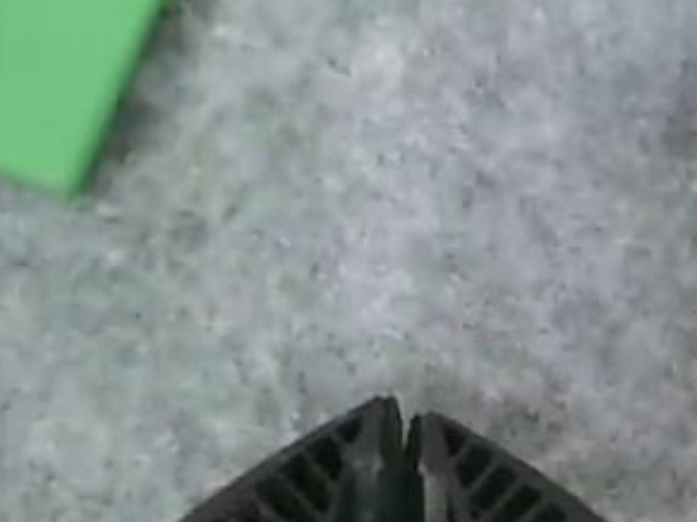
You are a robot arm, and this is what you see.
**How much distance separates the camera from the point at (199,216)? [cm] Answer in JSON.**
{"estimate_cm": 12.7}

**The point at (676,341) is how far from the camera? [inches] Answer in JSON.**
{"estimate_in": 5.4}

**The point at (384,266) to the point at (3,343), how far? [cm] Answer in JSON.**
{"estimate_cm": 4.3}

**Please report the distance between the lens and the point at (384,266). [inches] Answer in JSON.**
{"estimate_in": 5.1}

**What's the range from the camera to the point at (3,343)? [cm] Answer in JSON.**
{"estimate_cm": 12.3}

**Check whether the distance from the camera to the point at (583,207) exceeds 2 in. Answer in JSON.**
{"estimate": true}

